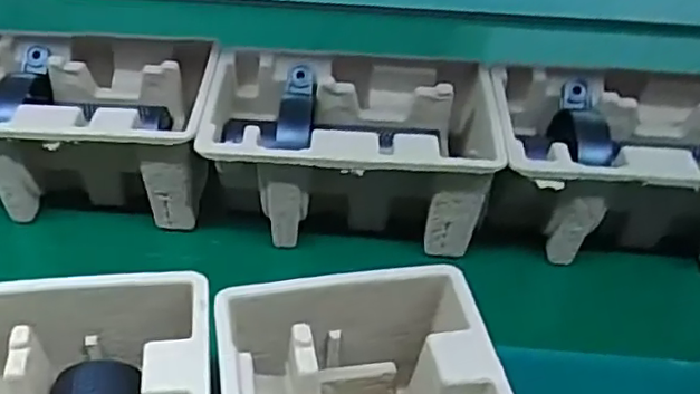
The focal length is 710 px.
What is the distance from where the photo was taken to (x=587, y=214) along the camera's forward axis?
54.3 cm

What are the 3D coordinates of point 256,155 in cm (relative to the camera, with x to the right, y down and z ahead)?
(-6.6, -2.9, 49.6)

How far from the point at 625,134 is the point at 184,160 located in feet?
1.146

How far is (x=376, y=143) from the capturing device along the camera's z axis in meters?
0.518

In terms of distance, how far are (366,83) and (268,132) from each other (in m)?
0.120

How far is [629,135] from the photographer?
0.582m

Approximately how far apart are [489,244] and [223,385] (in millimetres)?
317

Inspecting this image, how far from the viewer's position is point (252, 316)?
415 mm

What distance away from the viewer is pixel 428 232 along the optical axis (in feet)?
1.860

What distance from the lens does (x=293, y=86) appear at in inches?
23.03

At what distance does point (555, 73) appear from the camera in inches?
23.56

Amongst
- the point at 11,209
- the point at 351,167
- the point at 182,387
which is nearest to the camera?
the point at 182,387

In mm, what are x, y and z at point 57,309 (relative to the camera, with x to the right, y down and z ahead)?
(-173, 67, 407)

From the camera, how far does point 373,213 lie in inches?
23.08

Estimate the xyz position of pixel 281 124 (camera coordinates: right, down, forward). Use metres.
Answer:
(-0.052, -0.055, 0.536)

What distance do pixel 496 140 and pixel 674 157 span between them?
0.412 ft

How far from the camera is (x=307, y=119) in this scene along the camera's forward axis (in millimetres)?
541

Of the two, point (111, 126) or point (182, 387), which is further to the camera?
point (111, 126)

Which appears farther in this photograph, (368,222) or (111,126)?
(368,222)

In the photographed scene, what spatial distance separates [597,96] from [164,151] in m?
0.346

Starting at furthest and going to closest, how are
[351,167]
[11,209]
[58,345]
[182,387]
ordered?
[11,209] → [351,167] → [58,345] → [182,387]

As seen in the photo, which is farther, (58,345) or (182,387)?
(58,345)

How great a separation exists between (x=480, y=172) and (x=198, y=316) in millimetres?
231
